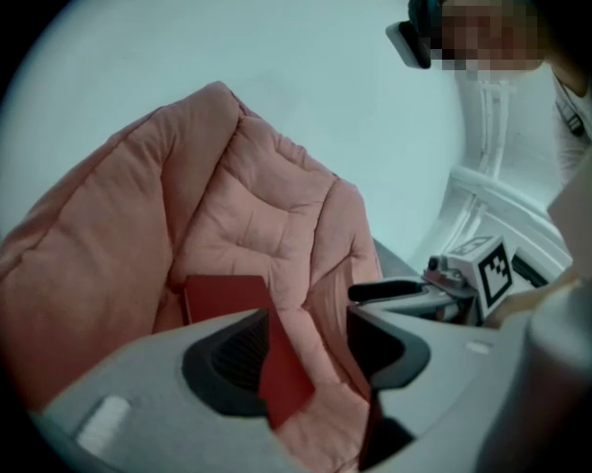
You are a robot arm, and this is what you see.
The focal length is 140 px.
pixel [422, 262]-the book @ [222, 298] closer to camera	book @ [222, 298]
depth reading for pixel [243, 274] (centimetres)	33.3
sensor-to-pixel [262, 245] distance (centimetres)	39.1
farther one between pixel [400, 131] and pixel [338, 245]	pixel [400, 131]
the book @ [222, 298] distance from pixel [243, 274] (centimetres)	10.9
